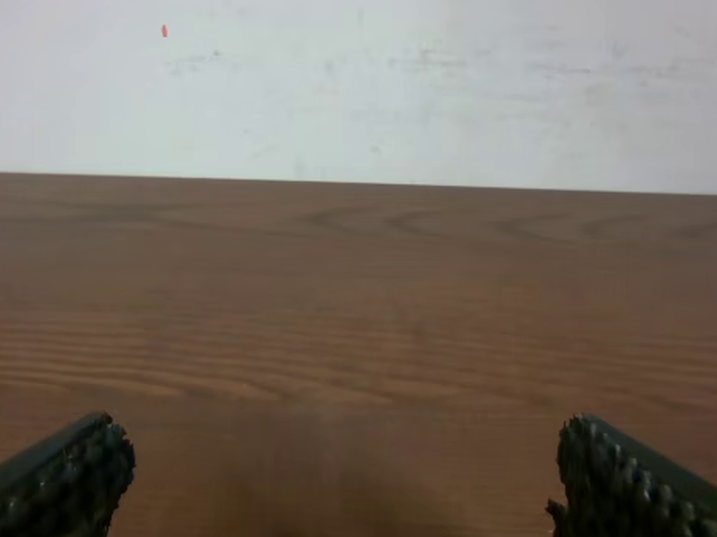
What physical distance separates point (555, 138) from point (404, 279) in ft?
0.942

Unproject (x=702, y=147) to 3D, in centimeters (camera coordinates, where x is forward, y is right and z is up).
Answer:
(59.5, 40.3, 14.2)

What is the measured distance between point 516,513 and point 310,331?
7.21 inches

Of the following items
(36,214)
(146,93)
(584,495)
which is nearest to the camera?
(584,495)

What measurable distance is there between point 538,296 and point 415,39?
30.0 cm

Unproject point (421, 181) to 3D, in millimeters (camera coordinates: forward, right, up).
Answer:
(615, 77, 106)

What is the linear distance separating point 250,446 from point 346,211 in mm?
315

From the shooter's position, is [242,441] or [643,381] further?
[643,381]

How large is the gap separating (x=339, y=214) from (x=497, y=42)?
0.811ft

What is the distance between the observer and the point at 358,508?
25.9 cm

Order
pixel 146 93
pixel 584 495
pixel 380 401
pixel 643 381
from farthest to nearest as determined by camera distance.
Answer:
pixel 146 93, pixel 643 381, pixel 380 401, pixel 584 495

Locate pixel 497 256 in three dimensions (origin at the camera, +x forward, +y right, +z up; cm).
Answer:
(48.0, 13.2, 1.2)

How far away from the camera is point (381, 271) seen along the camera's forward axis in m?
0.449

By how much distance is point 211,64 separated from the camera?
542 mm

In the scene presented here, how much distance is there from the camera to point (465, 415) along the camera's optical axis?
314 millimetres

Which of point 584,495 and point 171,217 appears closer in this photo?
point 584,495

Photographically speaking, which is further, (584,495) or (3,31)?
(3,31)

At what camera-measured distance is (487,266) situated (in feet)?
1.519

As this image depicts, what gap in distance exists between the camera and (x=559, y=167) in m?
0.607

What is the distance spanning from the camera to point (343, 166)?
604mm

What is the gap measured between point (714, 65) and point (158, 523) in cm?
66.8

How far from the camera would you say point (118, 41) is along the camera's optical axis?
0.528 metres

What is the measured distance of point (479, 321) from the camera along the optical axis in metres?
0.393
